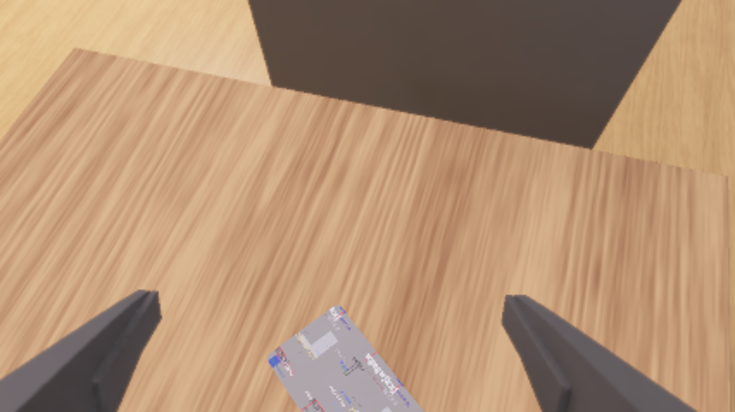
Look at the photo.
Is the card @ column 347, row 395 more remote from the camera than point column 615, row 6? Return a boolean.

False

Is point column 399, row 276 more remote from the camera than point column 237, row 14? Return a boolean.

False

Is point column 278, row 24 more remote from the camera than point column 252, row 293? Return a boolean.

True

Is point column 273, row 395 more remote from the camera than point column 273, row 261? Return a boolean.

False

Not the pixel distance, the real one: how far is the card @ column 347, row 395 from point column 278, row 24? A rough figure will do. Answer in a sentence.

My estimate is 63 centimetres.

How far apart, point to point, are point column 273, row 261 and point column 273, row 395? A rough figure will do. Tell me briefly.

Just about 8 centimetres.

